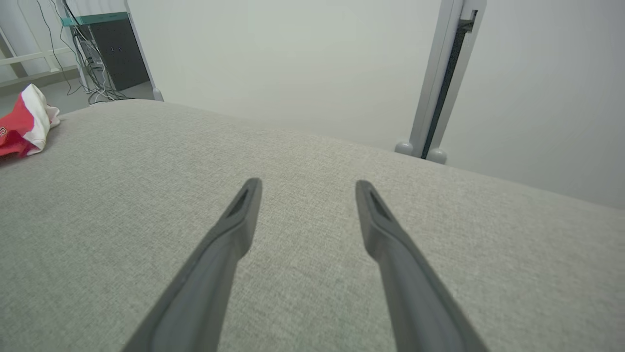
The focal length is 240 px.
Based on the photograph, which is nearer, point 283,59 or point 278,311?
point 278,311

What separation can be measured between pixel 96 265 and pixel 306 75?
0.547 metres

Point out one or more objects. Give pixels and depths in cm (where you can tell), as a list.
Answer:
- metal post (439,74): 45.1 cm
- garment (19,129)

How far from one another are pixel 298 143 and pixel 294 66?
0.372 m

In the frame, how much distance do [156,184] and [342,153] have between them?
0.627ft

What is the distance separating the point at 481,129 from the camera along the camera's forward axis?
457mm

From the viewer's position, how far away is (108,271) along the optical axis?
0.145 m

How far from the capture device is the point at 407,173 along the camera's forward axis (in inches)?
9.66

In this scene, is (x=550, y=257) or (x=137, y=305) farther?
(x=550, y=257)

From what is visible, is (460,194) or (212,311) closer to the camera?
(212,311)

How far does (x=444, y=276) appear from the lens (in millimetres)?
140

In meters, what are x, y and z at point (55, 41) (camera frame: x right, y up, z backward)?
(-2.389, 1.230, -2.075)

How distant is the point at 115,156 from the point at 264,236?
0.735ft

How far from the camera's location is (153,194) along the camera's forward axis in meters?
0.207

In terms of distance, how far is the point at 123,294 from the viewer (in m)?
0.134

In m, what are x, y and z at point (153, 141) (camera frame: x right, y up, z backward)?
(-0.199, 0.040, -0.297)

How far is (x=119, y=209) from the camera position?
7.52 inches

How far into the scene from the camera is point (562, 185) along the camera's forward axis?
1.401 ft
